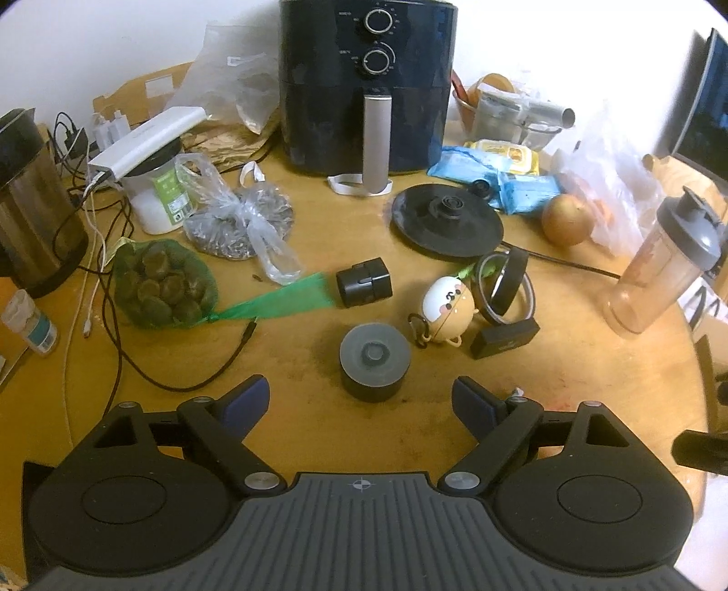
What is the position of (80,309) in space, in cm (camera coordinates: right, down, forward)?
(-33.4, 0.9, 29.8)

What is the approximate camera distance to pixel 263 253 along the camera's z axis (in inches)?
12.67

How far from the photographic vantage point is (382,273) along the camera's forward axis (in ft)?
0.983

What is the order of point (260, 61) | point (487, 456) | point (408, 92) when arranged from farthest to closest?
point (260, 61) > point (408, 92) > point (487, 456)

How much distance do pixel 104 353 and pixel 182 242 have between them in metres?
0.165

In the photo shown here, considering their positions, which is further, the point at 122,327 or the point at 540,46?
the point at 540,46

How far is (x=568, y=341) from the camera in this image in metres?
0.303

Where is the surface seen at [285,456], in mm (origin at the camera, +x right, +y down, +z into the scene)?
(-58, 117, 233)

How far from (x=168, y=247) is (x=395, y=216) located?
0.841 feet

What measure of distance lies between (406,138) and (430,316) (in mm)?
261

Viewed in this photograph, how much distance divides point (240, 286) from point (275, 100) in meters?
0.330

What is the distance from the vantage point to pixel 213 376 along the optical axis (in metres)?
0.265

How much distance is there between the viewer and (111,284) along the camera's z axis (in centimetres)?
31.7

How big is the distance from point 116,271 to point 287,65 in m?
0.317

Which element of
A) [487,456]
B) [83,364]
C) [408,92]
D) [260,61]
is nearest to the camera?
[487,456]

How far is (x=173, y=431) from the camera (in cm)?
8.2

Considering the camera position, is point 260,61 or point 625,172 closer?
point 625,172

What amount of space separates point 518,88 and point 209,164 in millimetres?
565

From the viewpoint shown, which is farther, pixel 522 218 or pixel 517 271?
pixel 522 218

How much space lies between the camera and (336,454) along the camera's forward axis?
0.237 metres

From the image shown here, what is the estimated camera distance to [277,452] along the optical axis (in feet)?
0.770

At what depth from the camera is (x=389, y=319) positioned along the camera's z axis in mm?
312

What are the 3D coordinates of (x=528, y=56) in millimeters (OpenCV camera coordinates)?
(356, -525, 510)
